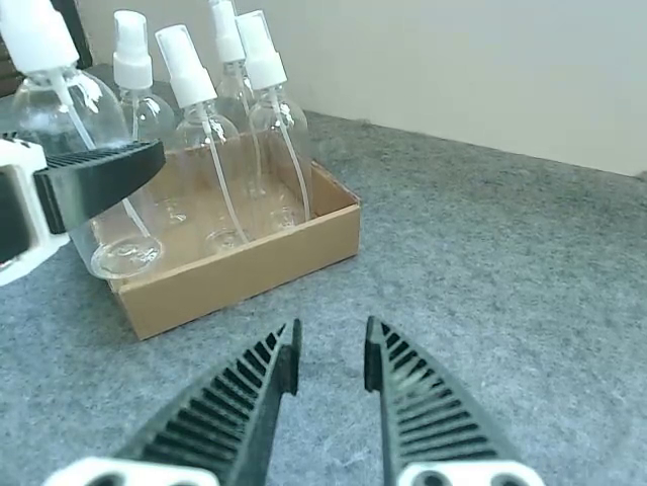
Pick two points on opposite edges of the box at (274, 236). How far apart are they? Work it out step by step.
True span ≈ 15.3 cm
Opposite edges: (123, 306), (357, 198)
Apparent span = √((357 - 123)² + (306 - 198)²) = 258 px
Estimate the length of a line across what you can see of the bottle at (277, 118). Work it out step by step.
True span ≈ 3.5 cm
Opposite edges: (249, 123), (303, 114)
Apparent span = √((303 - 249)² + (123 - 114)²) = 55 px
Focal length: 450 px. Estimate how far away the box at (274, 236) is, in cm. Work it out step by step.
Depth = focal length × true span / apparent span = 450 × 15.3 / 258 = 26.7 cm
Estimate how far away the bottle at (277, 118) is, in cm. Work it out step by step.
Depth = focal length × true span / apparent span = 450 × 3.5 / 55 = 28.6 cm
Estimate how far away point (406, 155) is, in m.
0.433
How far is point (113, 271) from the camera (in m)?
0.228
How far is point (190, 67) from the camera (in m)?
0.253
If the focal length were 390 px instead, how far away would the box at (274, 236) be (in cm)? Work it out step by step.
Depth = focal length × true span / apparent span = 390 × 15.3 / 258 = 23.1 cm
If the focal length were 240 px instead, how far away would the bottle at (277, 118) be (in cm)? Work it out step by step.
Depth = focal length × true span / apparent span = 240 × 3.5 / 55 = 15.3 cm
